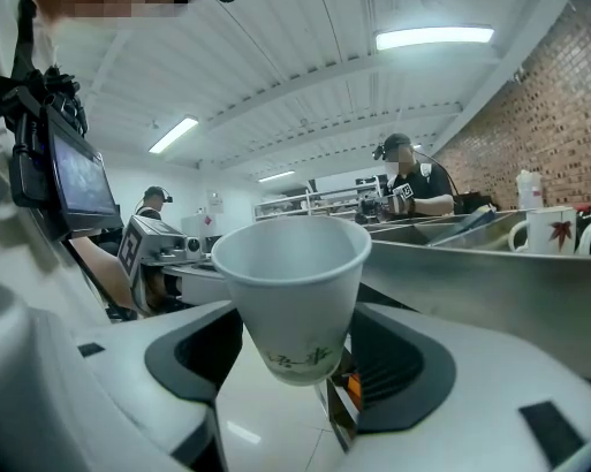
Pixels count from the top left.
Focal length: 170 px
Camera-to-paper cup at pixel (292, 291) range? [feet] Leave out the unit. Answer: 0.2
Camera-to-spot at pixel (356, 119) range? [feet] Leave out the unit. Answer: 8.1
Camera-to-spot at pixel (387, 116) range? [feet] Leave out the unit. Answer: 7.5
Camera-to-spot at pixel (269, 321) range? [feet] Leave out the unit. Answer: 0.2
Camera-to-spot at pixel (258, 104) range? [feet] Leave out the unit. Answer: 5.9
